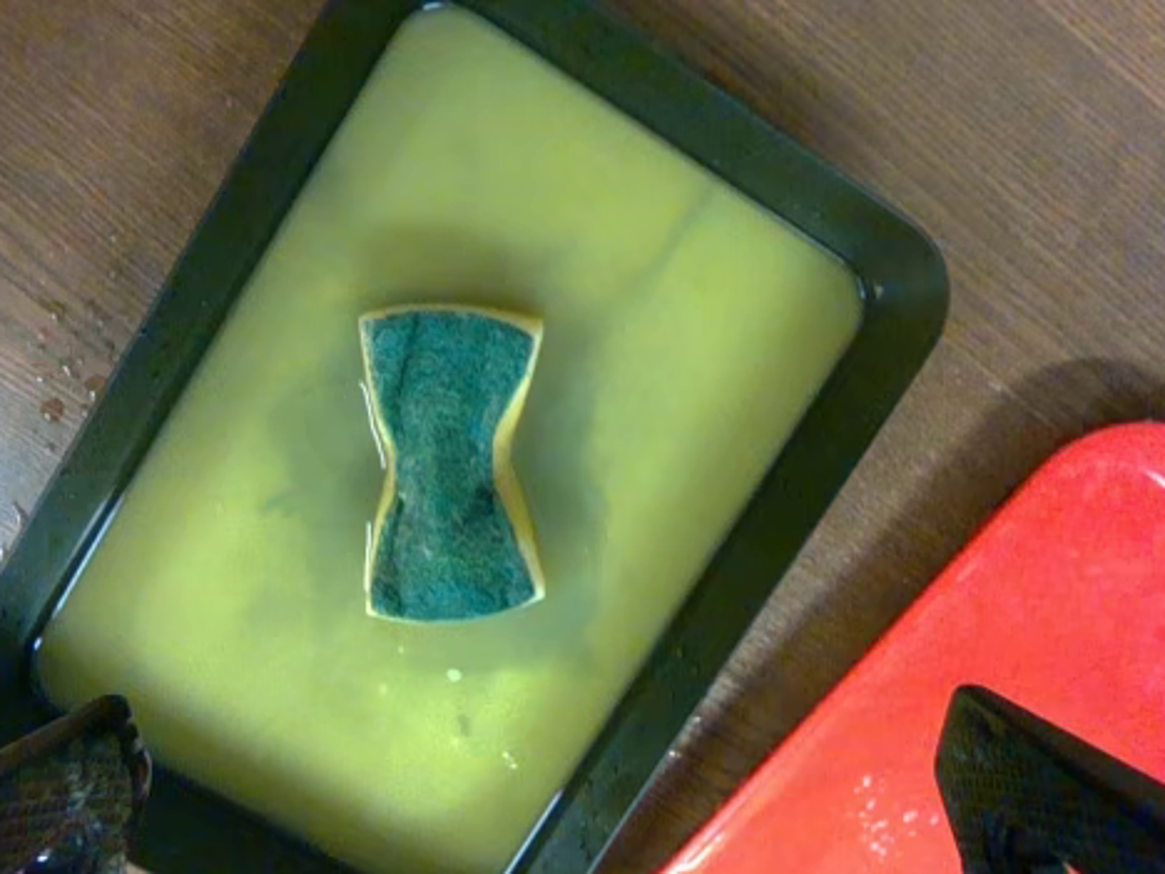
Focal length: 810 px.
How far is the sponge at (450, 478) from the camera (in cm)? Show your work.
True size ≈ 9.1 cm
Edge pixels: (450, 307), (450, 621)
Size in the image = 621 − 307 = 314 px
Depth = focal length × true size ÷ size in the image = 810 × 9.1 ÷ 314 = 23.5 cm
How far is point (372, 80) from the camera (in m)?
0.246
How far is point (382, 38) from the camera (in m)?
0.242
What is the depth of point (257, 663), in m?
0.263
